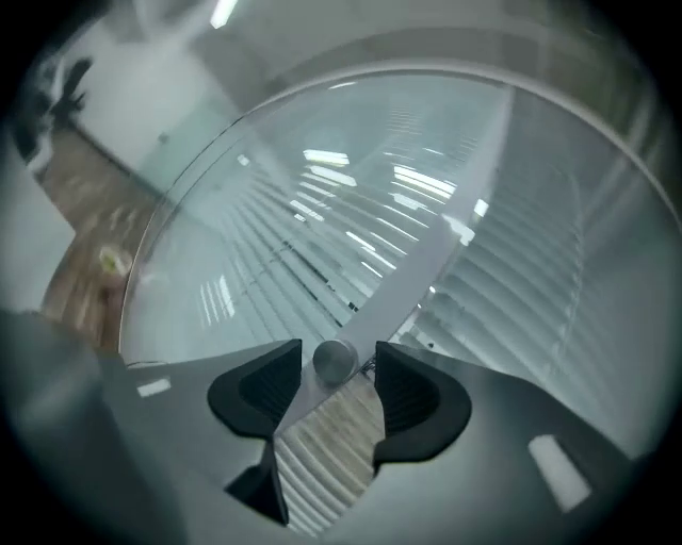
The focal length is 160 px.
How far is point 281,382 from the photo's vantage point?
0.07m

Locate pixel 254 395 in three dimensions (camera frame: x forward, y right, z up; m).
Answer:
(0.050, -0.035, -0.051)

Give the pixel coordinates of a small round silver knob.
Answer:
(336, 361)

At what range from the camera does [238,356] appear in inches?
2.52

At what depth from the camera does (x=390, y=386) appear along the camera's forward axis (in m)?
0.07

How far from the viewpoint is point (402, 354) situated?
0.07m

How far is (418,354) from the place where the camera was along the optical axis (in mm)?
70

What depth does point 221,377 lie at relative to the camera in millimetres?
45

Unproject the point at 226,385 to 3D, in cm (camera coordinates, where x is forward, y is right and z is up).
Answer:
(4.1, -3.9, -4.0)

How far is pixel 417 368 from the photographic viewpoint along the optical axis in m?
0.06

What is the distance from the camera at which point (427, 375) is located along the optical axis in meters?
0.05
